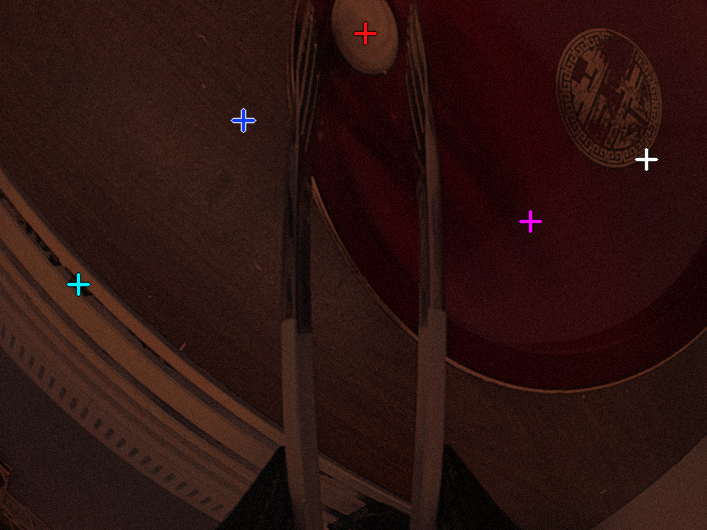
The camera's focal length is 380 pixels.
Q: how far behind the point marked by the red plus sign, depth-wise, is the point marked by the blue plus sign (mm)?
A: 25 millimeters
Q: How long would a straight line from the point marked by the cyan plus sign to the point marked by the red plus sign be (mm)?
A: 202 millimeters
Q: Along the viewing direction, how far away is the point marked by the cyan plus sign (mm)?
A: 178 millimeters
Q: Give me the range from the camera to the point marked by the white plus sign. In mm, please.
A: 151 millimeters
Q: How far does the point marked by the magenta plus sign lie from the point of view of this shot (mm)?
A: 163 millimeters
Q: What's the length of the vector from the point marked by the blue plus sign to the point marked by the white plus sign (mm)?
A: 201 millimeters
